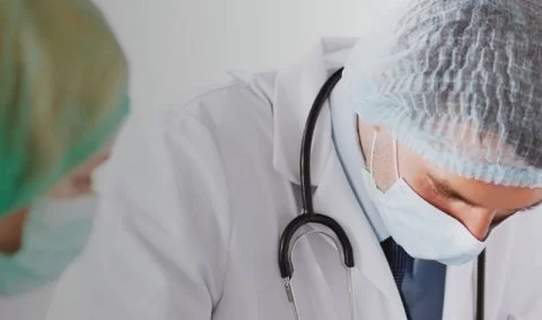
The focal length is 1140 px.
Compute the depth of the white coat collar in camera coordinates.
~1139 millimeters
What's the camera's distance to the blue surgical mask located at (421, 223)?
~1093 millimeters
